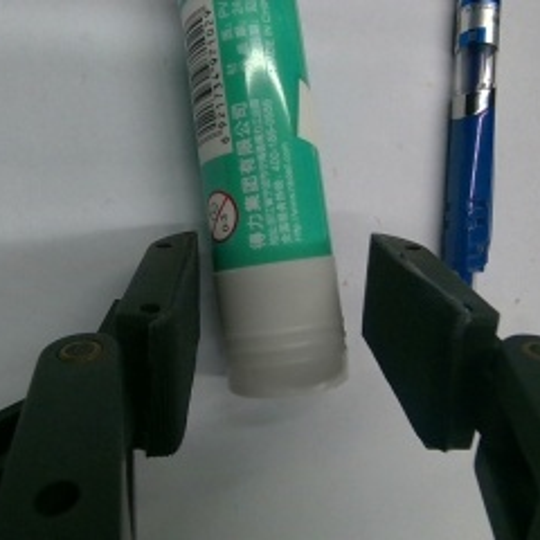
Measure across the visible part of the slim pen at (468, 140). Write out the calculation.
Real size ≈ 1.2 cm
Opposite edges: (449, 139), (494, 142)
Apparent size = √((494 − 449)² + (142 − 139)²) = 45 px
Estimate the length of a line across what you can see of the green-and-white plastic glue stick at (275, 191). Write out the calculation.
Real size ≈ 2.3 cm
Opposite edges: (205, 201), (321, 185)
Apparent size = √((321 − 205)² + (201 − 185)²) = 117 px
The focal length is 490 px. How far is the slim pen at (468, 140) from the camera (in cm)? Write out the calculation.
Depth = focal length × real size / apparent size = 490 × 1.2 / 45 = 13.1 cm
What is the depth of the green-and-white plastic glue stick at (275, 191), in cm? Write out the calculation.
Depth = focal length × real size / apparent size = 490 × 2.3 / 117 = 9.6 cm
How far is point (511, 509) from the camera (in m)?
0.065
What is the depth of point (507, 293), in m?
0.150
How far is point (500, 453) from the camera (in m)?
0.068
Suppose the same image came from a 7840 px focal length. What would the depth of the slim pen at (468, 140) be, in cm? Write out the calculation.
Depth = focal length × real size / apparent size = 7840 × 1.2 / 45 = 209.1 cm
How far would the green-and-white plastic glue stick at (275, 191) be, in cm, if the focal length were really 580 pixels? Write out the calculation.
Depth = focal length × real size / apparent size = 580 × 2.3 / 117 = 11.4 cm
